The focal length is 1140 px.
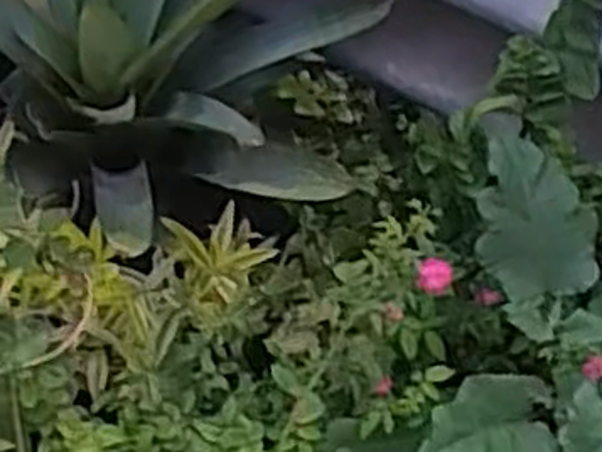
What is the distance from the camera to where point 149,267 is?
1.494 meters

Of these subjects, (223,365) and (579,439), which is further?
(223,365)

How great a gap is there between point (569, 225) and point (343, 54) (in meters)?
0.447

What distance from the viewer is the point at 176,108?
1.499m

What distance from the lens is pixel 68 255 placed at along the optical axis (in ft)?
4.261

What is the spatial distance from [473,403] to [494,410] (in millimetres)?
41

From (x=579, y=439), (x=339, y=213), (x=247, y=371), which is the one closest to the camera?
(x=579, y=439)

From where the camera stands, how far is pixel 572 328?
1.333 meters

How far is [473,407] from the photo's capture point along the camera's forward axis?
126.6cm

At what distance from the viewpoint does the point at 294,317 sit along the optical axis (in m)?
1.530

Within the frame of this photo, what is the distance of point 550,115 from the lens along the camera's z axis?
139.5 centimetres

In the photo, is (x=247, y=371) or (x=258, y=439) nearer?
(x=258, y=439)

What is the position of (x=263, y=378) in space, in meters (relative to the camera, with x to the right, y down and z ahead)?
(-0.048, 0.195, 1.466)

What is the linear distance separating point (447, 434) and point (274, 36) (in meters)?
0.643

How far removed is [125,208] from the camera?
57.74 inches

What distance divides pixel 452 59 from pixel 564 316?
39.0 centimetres

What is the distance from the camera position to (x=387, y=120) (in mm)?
1883

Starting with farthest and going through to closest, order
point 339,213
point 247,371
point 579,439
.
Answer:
point 339,213 > point 247,371 > point 579,439

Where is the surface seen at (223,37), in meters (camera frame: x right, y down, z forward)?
(-0.112, -0.273, 1.634)

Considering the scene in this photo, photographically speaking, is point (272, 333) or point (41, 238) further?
point (272, 333)

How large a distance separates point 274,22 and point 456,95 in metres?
0.278

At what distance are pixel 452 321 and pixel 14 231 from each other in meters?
0.545

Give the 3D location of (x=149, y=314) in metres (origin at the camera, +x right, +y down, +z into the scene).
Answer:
(-0.203, 0.118, 1.521)
